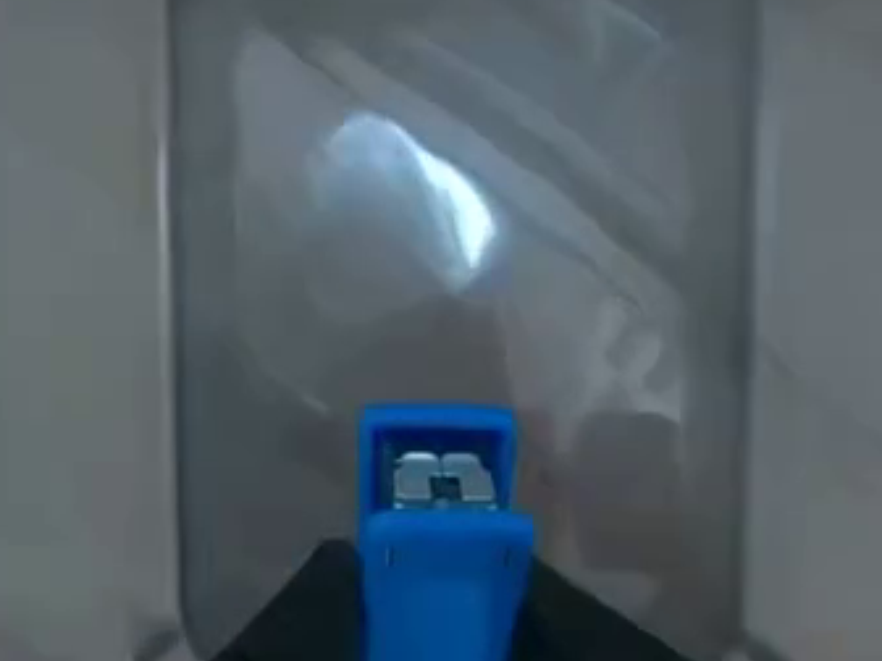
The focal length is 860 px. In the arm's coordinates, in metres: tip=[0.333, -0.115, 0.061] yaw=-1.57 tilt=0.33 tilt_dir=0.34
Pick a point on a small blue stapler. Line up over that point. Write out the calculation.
Small blue stapler: at (437, 523)
Spot straight below the gripper: (429, 578)
Error right in the image ~ 0.001 m
Error up in the image ~ 0.011 m
Image right, in the arm's axes = (cos(yaw), sin(yaw)) = (cos(-1.57), sin(-1.57)) = (0.001, -1.000)
Image up, in the arm's axes = (-sin(yaw), cos(yaw)) = (1.000, 0.001)
Move = error right * image right + error up * image up = 0.001 * (0.001, -1.000) + 0.011 * (1.000, 0.001) = (0.011, -0.001) m
Goal = tip + move = (0.333, -0.115) + (0.011, -0.001) = (0.344, -0.116) m
Distance to move = sqrt(0.011**2 + (-0.001)**2) = 0.011 m
Already lined up (within 0.02 m)? 0.011 < 0.02, so yes
